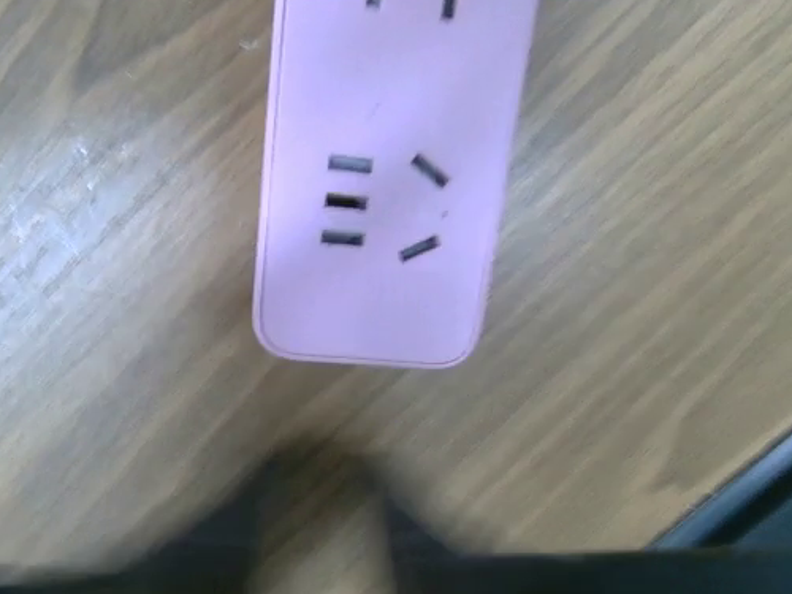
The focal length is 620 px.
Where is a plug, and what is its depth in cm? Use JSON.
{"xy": [398, 83], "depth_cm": 12.2}
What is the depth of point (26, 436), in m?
0.14
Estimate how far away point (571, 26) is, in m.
0.12
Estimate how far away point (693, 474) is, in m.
0.17
